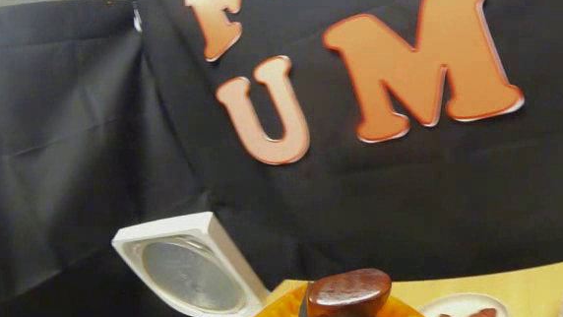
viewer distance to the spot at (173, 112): 117.5 centimetres
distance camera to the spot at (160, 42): 111.2 centimetres
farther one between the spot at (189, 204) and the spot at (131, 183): the spot at (189, 204)
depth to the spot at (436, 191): 64.3 centimetres
